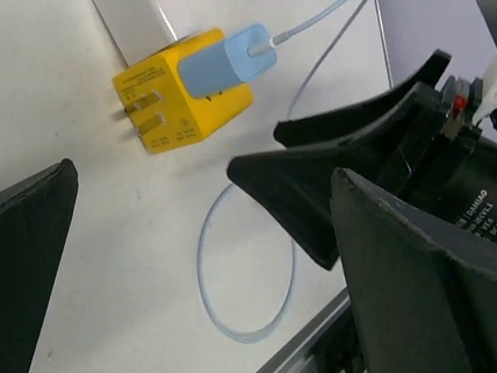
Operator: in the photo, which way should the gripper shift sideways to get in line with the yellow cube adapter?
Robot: left
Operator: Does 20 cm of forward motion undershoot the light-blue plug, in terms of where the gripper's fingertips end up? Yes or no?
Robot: no
